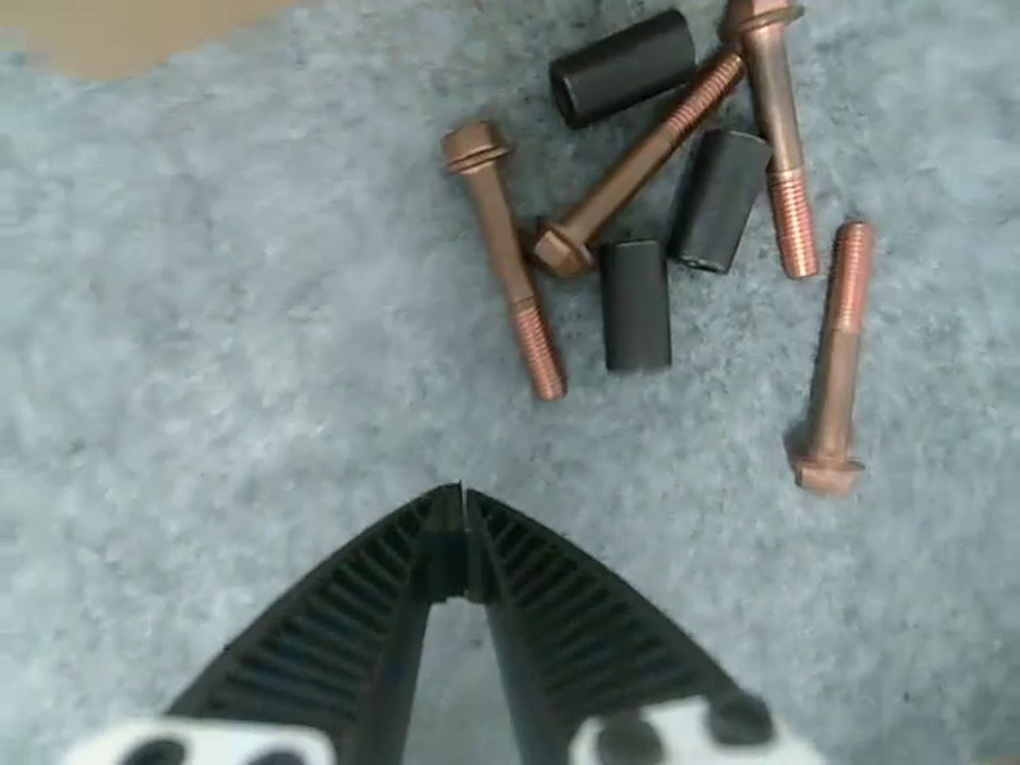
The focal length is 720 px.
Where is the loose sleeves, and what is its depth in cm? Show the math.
Location: (636, 302)
Edges: (631, 240), (640, 371)
Span in the image = √((640 - 631)² + (371 - 240)²) = 131 px
Physical span ≈ 3.4 cm
Depth = focal length · physical span / span in the image = 720 · 3.4 / 131 = 18.7 cm
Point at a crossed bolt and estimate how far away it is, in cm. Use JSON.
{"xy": [639, 169], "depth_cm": 18.9}
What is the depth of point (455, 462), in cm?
20.8
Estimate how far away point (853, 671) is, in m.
0.23
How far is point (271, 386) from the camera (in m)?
0.20
